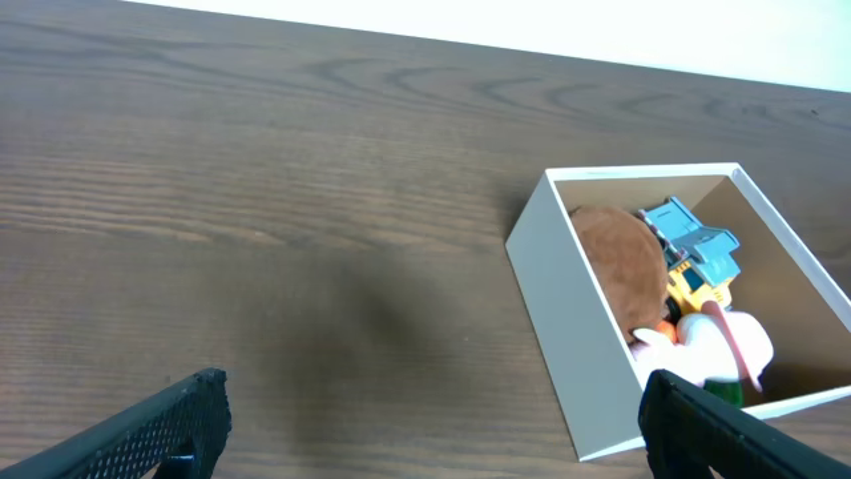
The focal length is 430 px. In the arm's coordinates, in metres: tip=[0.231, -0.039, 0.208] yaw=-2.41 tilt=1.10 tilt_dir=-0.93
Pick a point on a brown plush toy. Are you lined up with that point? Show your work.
Brown plush toy: at (618, 241)
Going straight down, the gripper lands: below the picture
Error right in the picture ~ 0.167 m
Error up in the picture ~ 0.161 m
Picture right, in the arm's axes = (cos(yaw), sin(yaw)) = (cos(-2.41), sin(-2.41)) = (-0.744, -0.668)
Picture up, in the arm's axes = (-sin(yaw), cos(yaw)) = (0.668, -0.744)
Move = error right * picture right + error up * picture up = 0.167 * (-0.744, -0.668) + 0.161 * (0.668, -0.744) = (-0.017, -0.231) m
New position = tip + move = (0.231, -0.039) + (-0.017, -0.231) = (0.214, -0.270) m
Distance to move = sqrt((-0.017)**2 + (-0.231)**2) = 0.232 m
Lined up (within 0.02 m)? 0.232 >= 0.02, so no
